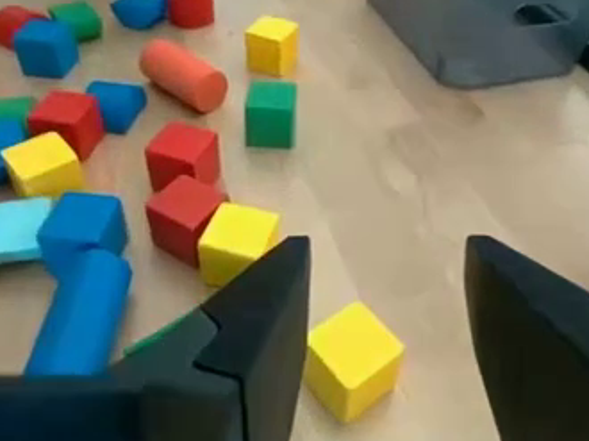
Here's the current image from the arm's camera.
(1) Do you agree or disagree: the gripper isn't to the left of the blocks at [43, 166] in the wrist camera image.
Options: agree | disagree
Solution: agree
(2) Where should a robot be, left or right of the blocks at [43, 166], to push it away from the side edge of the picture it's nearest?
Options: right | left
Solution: left
